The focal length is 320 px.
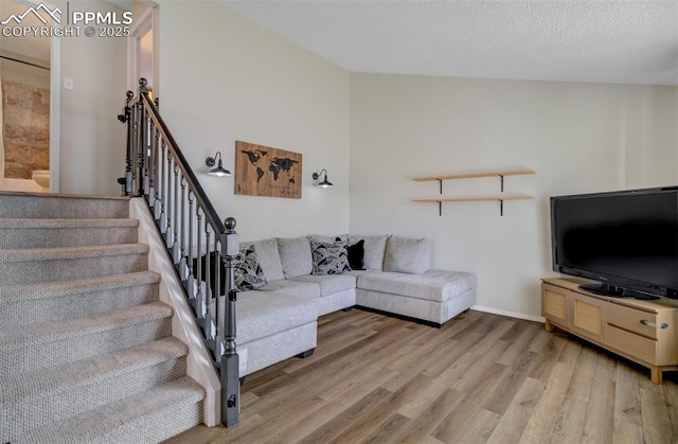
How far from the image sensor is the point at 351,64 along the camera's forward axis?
4789 millimetres

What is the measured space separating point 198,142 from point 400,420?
10.1ft

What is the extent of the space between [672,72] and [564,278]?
2105mm

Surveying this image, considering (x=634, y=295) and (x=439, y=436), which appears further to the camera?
(x=634, y=295)

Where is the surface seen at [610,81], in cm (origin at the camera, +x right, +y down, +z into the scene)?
(276, -143, 330)

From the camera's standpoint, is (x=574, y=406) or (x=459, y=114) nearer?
(x=574, y=406)

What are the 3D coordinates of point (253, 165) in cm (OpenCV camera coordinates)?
(-102, -67, 389)

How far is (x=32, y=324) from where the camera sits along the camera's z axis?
1.70 metres

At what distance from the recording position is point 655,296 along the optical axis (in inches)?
104

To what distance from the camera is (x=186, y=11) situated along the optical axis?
325cm

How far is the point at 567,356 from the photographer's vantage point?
2.80 metres

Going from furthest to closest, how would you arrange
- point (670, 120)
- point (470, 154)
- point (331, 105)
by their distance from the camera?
1. point (331, 105)
2. point (470, 154)
3. point (670, 120)

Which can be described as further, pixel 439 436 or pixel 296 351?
pixel 296 351

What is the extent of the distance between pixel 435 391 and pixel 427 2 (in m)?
3.02

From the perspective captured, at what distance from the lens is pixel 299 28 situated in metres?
3.81

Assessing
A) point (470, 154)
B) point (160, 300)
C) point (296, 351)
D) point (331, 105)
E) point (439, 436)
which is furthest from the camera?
point (331, 105)

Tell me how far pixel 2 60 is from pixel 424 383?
6.19 metres

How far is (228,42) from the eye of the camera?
3584 millimetres

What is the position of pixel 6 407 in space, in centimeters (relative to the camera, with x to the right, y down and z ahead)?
(-138, 77, 135)

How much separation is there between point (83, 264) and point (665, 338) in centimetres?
402

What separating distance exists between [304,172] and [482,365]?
125 inches

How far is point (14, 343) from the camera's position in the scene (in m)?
1.50

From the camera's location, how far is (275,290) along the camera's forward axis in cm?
312
